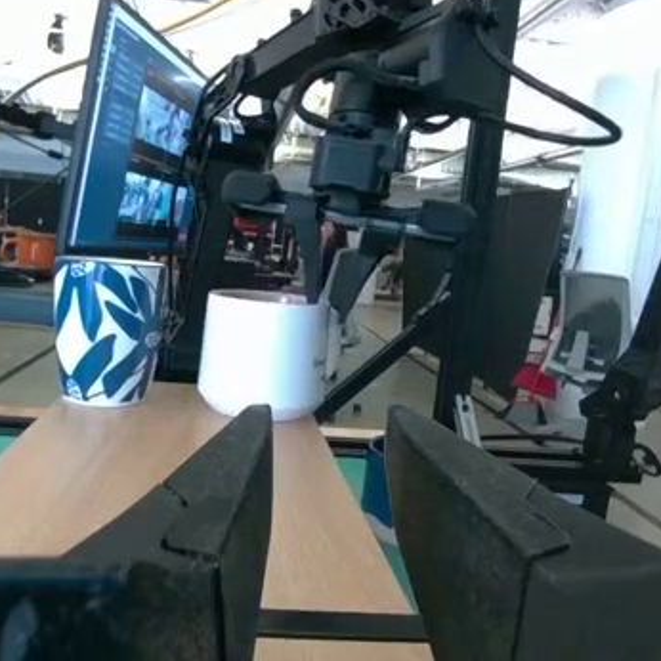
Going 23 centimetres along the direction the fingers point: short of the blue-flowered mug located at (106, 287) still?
Yes.
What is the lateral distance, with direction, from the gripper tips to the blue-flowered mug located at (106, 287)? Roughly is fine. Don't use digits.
Left thirteen centimetres.
